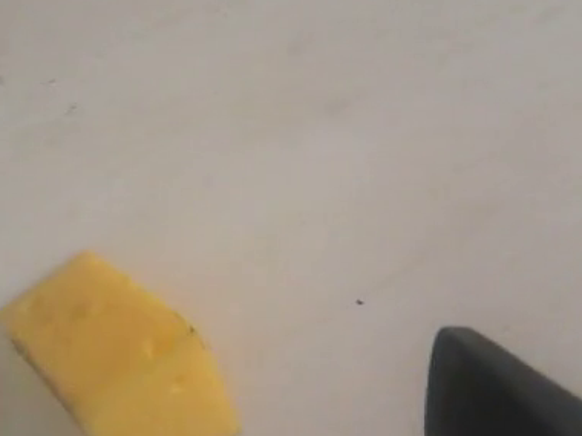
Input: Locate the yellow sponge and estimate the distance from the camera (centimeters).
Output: (123,372), 17.6 cm
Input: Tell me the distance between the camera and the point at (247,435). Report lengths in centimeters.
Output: 21.0 cm.
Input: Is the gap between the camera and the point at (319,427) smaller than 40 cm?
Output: Yes.
